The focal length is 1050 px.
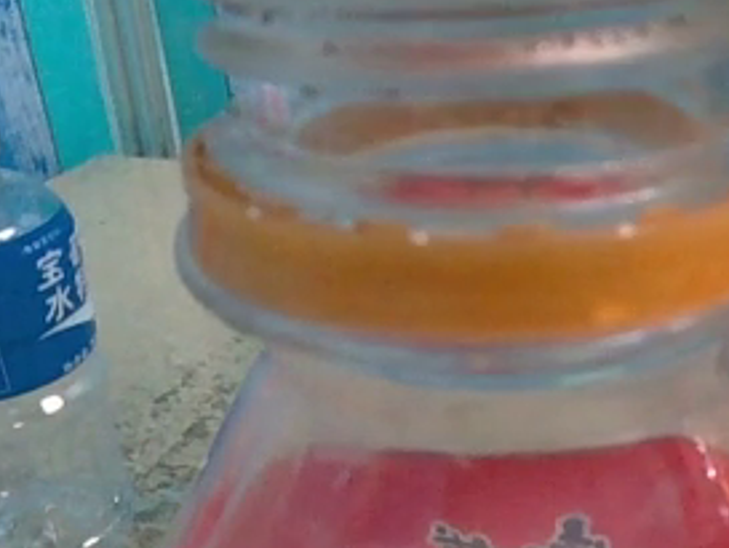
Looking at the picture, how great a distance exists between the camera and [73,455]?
34.9 cm

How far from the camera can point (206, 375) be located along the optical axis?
1.568 feet

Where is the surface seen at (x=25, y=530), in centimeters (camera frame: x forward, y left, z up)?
(34.8, 10.9, -8.4)

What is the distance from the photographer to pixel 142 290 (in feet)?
1.879

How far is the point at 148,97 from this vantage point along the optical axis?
840 mm

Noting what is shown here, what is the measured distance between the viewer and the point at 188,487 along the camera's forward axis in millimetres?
388

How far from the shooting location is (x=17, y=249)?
12.34 inches

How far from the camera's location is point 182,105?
33.41 inches

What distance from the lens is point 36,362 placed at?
324mm

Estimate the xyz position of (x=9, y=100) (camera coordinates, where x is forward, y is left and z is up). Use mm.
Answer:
(750, 235, 114)

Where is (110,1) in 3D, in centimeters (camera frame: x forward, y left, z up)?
(81.3, 18.1, 19.6)

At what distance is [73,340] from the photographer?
0.333 m
